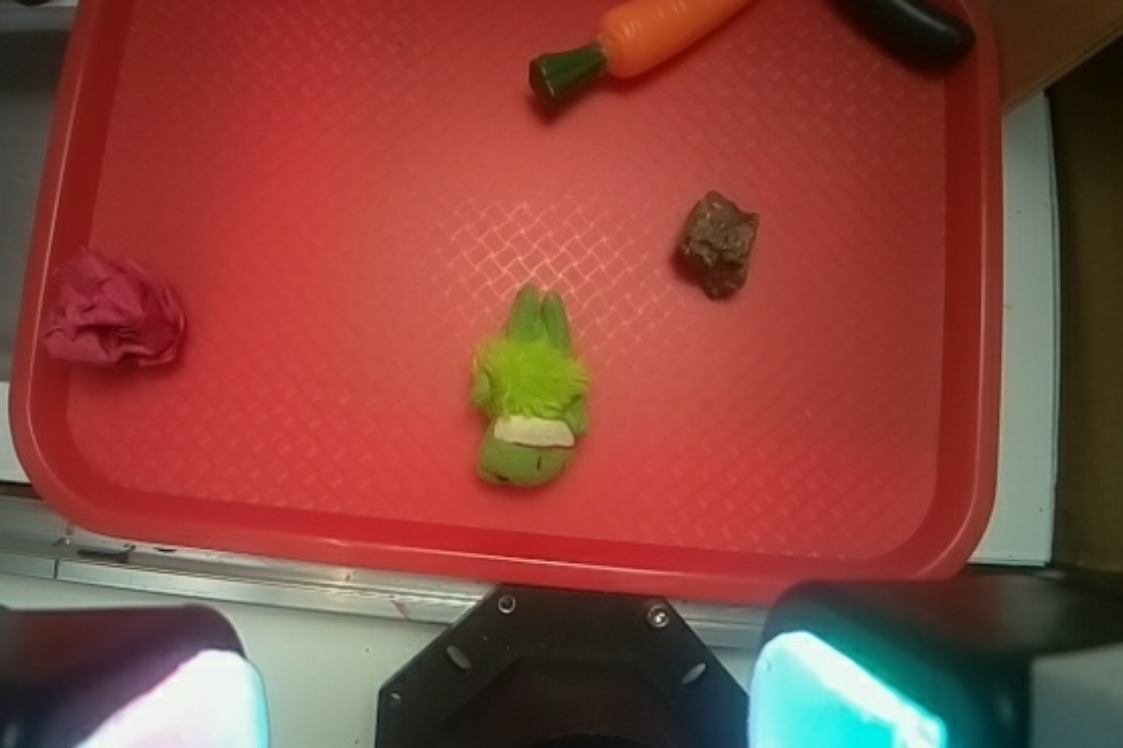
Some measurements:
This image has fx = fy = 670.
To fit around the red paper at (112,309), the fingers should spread 0.051 m.
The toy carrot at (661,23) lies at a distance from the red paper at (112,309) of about 0.253 m.
